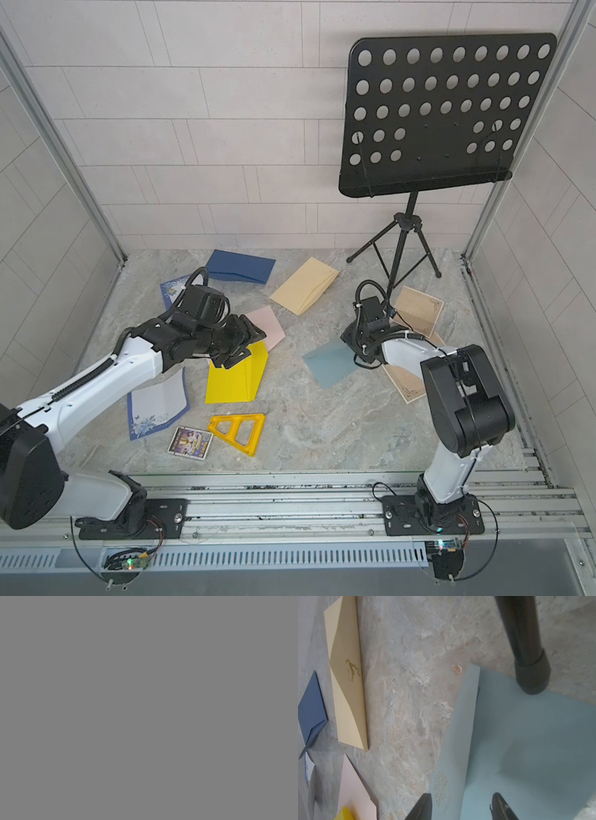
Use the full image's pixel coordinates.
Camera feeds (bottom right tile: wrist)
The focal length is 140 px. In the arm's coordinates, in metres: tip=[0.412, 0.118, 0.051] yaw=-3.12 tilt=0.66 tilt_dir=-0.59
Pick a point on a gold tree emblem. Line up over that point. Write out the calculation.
Gold tree emblem: at (440, 786)
Going straight down, the gripper lands at: (480, 778)
Error right in the image ≈ -0.043 m
Error up in the image ≈ -0.019 m
Image right, in the arm's axes = (cos(yaw), sin(yaw)) = (cos(-3.12), sin(-3.12)) = (-1.000, -0.022)
Image up, in the arm's axes = (-sin(yaw), cos(yaw)) = (0.022, -1.000)
Move = error right · image right + error up · image up = -0.043 · (-1.000, -0.022) + (-0.019) · (0.022, -1.000) = (0.043, 0.020) m
Target = tip + move = (0.412, 0.118) + (0.043, 0.020) = (0.455, 0.138) m
Length of the move = √(0.043² + 0.020²) = 0.047 m
Already lined up (within 0.02 m)? 0.047 ≥ 0.02, so no
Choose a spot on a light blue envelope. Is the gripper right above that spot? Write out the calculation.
Light blue envelope: at (555, 743)
Going straight down, the gripper lands at: (480, 778)
Error right in the image ≈ 0.053 m
Error up in the image ≈ 0.038 m
Image right, in the arm's axes = (cos(yaw), sin(yaw)) = (cos(-3.12), sin(-3.12)) = (-1.000, -0.022)
Image up, in the arm's axes = (-sin(yaw), cos(yaw)) = (0.022, -1.000)
Move = error right · image right + error up · image up = 0.053 · (-1.000, -0.022) + 0.038 · (0.022, -1.000) = (-0.052, -0.039) m
Target = tip + move = (0.412, 0.118) + (-0.052, -0.039) = (0.360, 0.079) m
Length of the move = √((-0.052)² + (-0.039)²) = 0.065 m
Lined up (within 0.02 m)? 0.065 ≥ 0.02, so no
